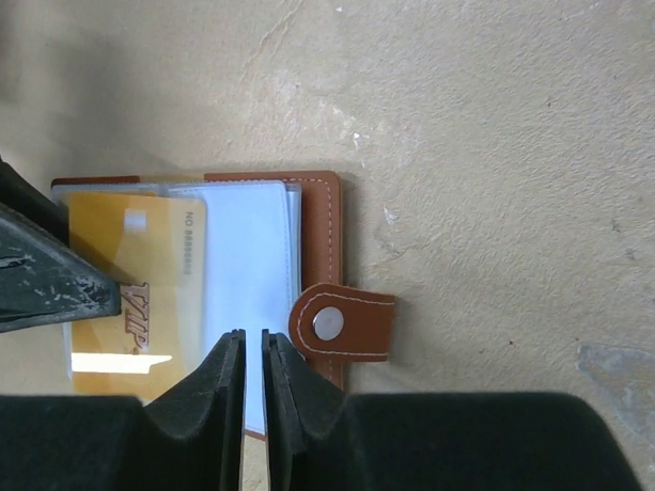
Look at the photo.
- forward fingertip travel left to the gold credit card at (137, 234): 4.7 cm
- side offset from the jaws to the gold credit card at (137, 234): left by 4.7 cm
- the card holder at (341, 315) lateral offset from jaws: right by 2.6 cm
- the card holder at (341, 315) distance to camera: 14.1 cm
